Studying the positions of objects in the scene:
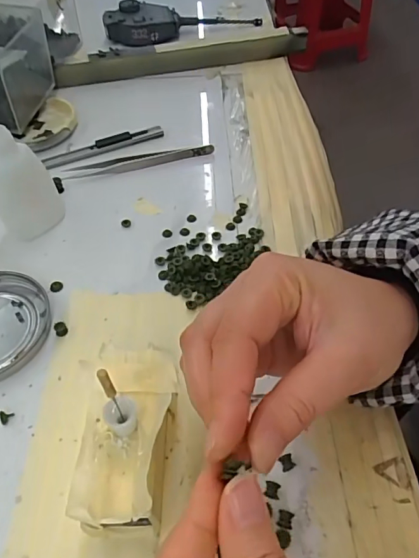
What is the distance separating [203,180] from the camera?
0.374m

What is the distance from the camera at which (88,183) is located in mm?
372

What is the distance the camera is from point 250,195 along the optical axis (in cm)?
36.0

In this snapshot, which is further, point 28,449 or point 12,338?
point 12,338

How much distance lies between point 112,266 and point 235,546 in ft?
0.700

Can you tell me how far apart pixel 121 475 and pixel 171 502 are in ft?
0.122

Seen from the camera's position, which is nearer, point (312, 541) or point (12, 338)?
point (312, 541)

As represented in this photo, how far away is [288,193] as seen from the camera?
0.351 meters

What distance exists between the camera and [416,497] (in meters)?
0.223

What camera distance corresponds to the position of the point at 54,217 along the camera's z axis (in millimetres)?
344

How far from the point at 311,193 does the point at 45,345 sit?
222 millimetres

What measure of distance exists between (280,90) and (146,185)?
0.180 m

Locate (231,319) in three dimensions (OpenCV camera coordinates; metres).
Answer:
(0.008, 0.015, 0.174)

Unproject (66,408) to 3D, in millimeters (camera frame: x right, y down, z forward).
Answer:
(-79, 72, 258)

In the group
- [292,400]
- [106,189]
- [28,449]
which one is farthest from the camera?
[106,189]

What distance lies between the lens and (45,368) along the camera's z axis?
0.272 metres

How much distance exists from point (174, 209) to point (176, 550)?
0.253 metres

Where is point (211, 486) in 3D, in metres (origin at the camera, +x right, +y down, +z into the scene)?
(0.001, 0.069, 0.153)

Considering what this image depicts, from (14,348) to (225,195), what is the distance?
0.620 feet

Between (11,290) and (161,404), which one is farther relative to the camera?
(11,290)

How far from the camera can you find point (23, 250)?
32.7cm

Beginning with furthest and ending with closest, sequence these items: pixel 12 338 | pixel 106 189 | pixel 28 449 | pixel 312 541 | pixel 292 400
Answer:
pixel 106 189 > pixel 12 338 > pixel 28 449 > pixel 312 541 > pixel 292 400

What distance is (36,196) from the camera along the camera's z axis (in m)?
0.326
